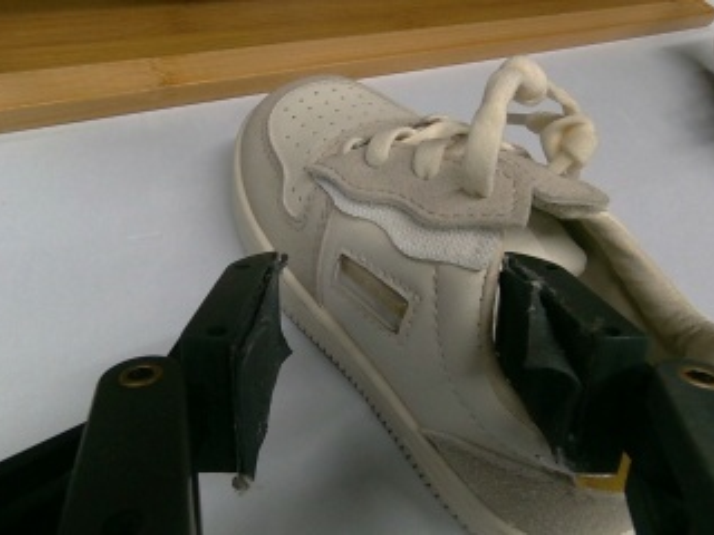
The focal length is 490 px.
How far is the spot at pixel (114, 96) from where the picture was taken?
about 18.0 cm

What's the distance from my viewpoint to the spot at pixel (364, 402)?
about 14.3 cm

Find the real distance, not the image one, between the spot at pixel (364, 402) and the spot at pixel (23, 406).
about 9.1 cm

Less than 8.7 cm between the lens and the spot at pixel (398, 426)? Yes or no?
no

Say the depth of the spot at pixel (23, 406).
about 12.3 cm

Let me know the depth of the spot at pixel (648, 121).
about 26.5 cm

